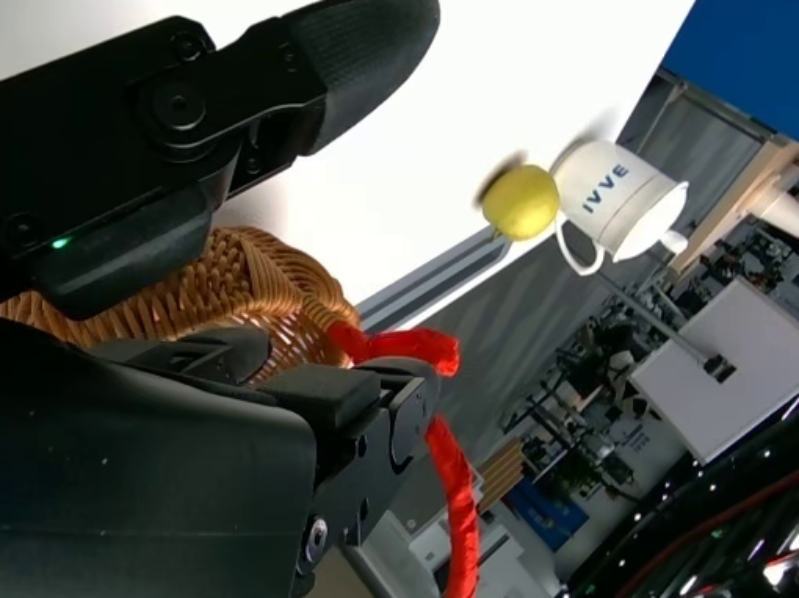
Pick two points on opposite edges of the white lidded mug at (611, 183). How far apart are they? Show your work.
Real span ~ 11.1 cm
Edges: (597, 142), (636, 254)
Span in pixels = sqrt((636 - 597)**2 + (254 - 142)**2) = 119 px
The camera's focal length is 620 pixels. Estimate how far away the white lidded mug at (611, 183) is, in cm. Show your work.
Depth = focal length * real span / span in pixels = 620 * 11.1 / 119 = 57.8 cm
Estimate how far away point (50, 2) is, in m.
0.204
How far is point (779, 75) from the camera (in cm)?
105.1
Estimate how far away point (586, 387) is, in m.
4.085
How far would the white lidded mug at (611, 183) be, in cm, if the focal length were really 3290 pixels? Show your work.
Depth = focal length * real span / span in pixels = 3290 * 11.1 / 119 = 306.9 cm
